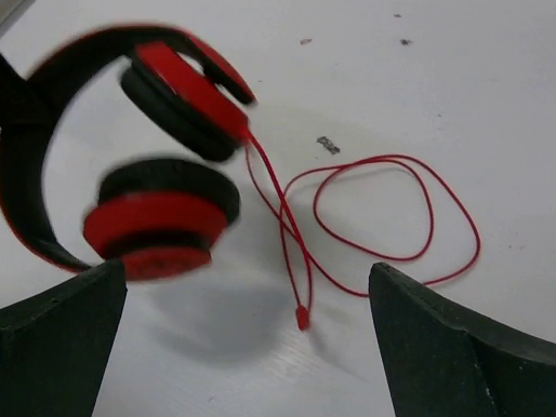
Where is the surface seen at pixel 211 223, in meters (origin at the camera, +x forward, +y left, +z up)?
(0.245, 0.039, -0.009)

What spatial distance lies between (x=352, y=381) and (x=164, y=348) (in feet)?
0.552

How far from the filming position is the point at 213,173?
0.247m

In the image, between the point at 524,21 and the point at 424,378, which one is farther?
the point at 524,21

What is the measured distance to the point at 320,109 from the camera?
0.479 metres

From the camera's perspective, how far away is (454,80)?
0.471 meters

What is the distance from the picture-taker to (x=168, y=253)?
9.11 inches

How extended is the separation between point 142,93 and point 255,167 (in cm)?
22.7

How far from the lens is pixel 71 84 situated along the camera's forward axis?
31.1 centimetres

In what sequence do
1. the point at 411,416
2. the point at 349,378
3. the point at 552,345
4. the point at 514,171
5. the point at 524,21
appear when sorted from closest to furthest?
the point at 552,345 < the point at 411,416 < the point at 349,378 < the point at 514,171 < the point at 524,21

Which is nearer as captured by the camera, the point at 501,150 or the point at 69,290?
the point at 69,290

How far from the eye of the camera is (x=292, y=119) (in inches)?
18.86

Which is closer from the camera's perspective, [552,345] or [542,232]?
[552,345]

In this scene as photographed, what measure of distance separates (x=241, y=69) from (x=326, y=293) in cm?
29.9

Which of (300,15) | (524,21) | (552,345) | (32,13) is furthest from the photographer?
(32,13)

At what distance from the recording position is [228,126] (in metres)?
0.244

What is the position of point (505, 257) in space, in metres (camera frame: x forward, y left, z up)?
(0.376, -0.199, -0.043)

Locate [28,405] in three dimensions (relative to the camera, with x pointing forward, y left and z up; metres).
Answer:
(0.086, 0.053, -0.042)

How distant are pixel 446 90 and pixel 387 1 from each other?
15.9 centimetres

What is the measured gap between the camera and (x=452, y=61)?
484mm

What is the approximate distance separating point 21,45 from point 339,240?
1.832 feet

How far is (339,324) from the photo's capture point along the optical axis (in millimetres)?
370

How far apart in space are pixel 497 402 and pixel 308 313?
12.40 inches
